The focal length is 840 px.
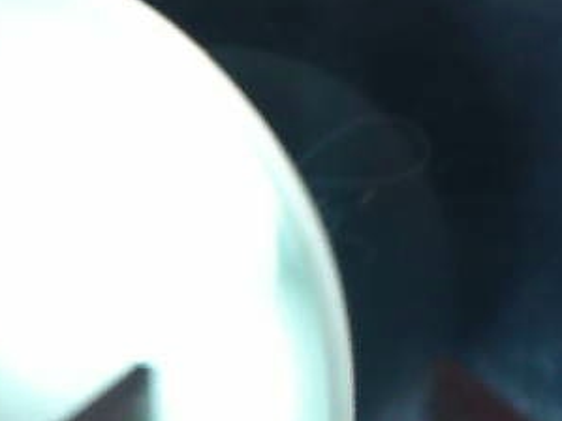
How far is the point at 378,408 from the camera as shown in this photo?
153 mm

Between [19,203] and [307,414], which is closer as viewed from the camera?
[307,414]

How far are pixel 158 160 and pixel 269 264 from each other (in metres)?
0.026

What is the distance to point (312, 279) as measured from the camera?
10.6 centimetres

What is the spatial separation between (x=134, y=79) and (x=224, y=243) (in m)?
0.032

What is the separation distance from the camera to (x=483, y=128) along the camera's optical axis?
0.146 m

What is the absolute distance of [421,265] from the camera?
0.150m

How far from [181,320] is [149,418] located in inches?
1.27

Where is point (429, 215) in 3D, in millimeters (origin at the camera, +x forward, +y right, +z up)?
(149, 26, -1)

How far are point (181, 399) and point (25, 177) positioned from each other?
0.050 meters

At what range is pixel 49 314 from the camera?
15.9cm

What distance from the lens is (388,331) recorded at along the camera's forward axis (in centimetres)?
15.2

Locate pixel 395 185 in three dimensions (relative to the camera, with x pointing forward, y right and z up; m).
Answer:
(0.150, 0.020, 0.005)

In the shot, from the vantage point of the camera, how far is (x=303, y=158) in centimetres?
15.5

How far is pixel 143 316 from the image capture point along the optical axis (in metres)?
0.152

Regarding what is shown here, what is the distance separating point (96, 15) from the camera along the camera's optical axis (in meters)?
0.115

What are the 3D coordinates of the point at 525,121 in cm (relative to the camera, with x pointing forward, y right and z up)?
(14.4, 4.2, 1.5)

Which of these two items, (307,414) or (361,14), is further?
(361,14)

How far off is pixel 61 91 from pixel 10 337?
51 mm

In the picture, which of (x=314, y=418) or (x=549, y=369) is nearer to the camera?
(x=314, y=418)
